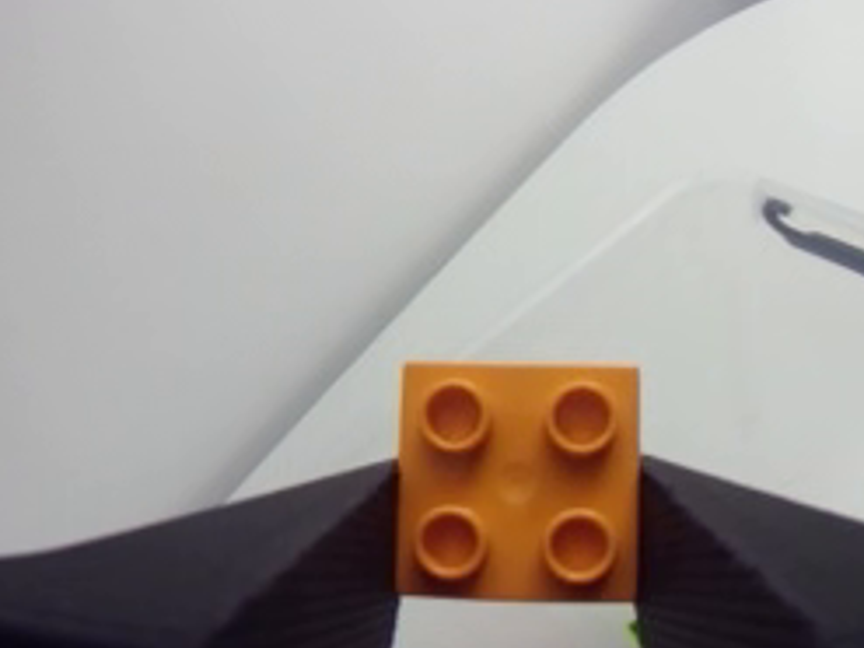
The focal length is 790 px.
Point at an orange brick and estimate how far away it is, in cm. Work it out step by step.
Pixel: (519, 432)
Endpoints: (515, 598), (521, 367)
Span in the image = √((521 − 515)² + (598 − 367)²) = 231 px
Real span ≈ 3.0 cm
Depth = focal length × real span / span in the image = 790 × 3.0 / 231 = 10.3 cm
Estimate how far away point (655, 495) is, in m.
0.089
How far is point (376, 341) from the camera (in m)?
0.568
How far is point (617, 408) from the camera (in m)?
0.099
